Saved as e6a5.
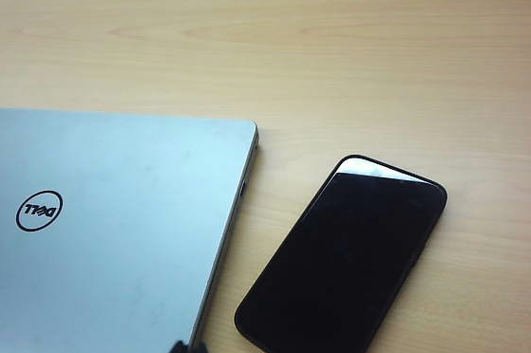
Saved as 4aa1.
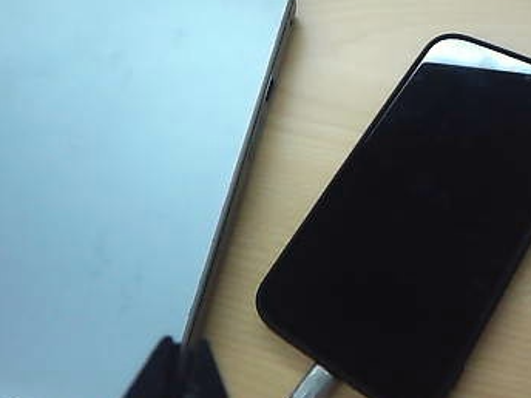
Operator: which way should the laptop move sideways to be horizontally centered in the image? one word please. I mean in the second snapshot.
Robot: Right.
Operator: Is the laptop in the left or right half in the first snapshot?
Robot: Left.
